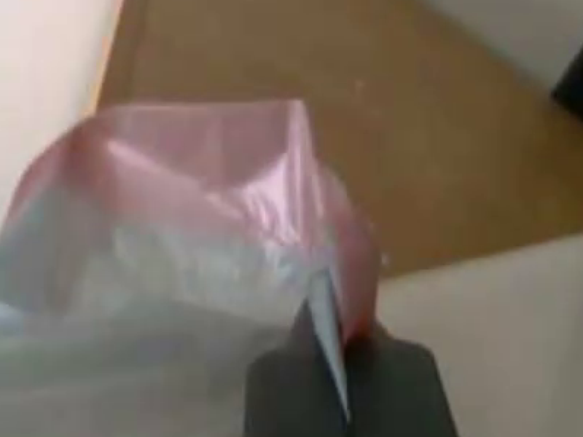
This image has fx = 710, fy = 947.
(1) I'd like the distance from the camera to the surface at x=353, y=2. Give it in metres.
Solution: 0.521 metres
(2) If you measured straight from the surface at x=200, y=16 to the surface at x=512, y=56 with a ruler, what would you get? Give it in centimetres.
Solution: 33.7 centimetres
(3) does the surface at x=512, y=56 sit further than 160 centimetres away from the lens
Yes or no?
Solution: No
